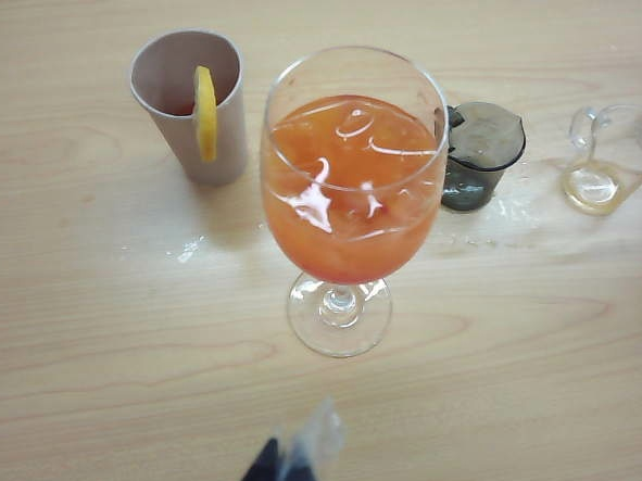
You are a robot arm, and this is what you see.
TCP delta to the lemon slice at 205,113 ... 2.5 in to the left, 0.7 in up, 8.6 in forward
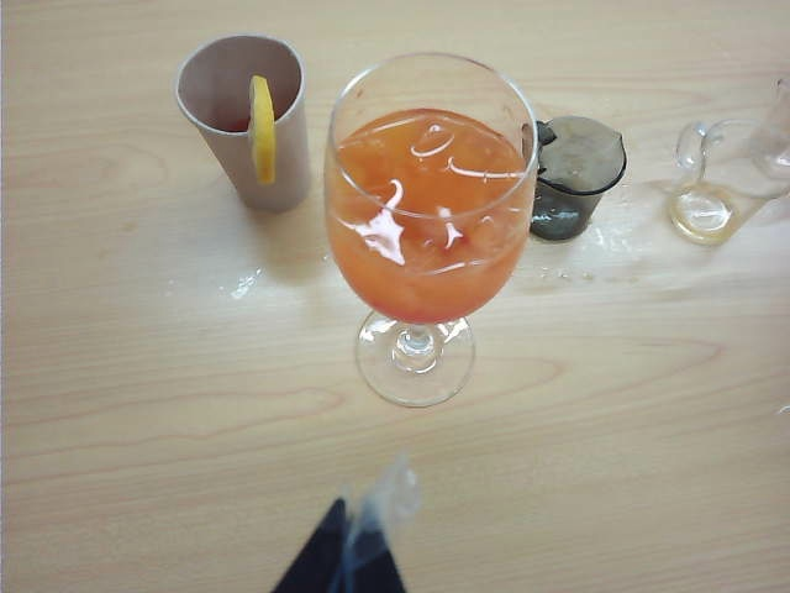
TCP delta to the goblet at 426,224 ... 0.6 in to the right, 0.6 in up, 3.8 in forward
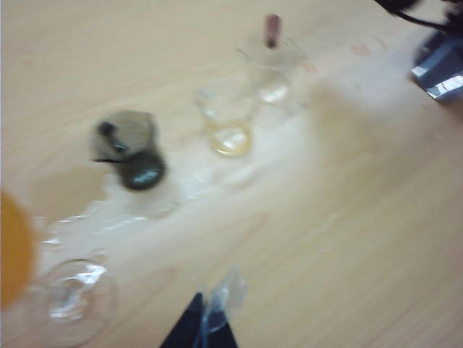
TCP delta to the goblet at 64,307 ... 5.5 in to the left, 6.2 in down, 5.0 in forward
